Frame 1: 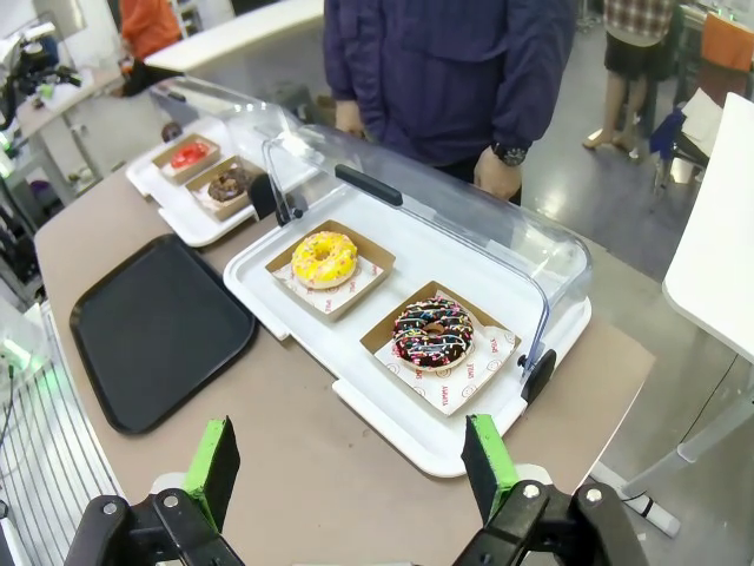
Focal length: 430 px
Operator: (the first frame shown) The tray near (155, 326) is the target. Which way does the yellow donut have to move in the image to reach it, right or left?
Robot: Left
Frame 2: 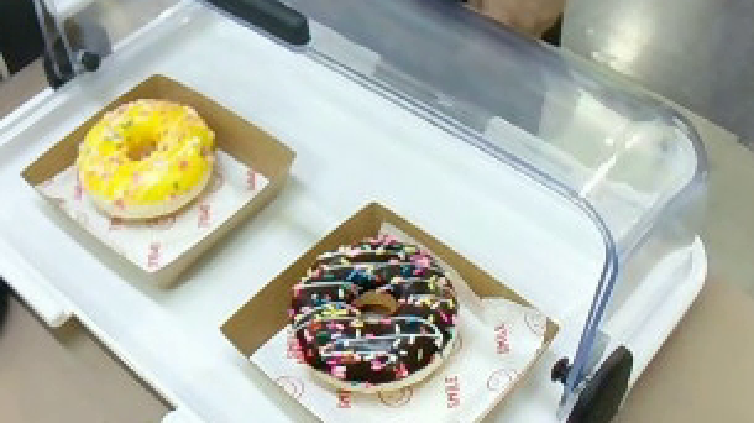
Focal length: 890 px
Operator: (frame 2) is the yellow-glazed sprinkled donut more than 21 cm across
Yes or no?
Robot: No
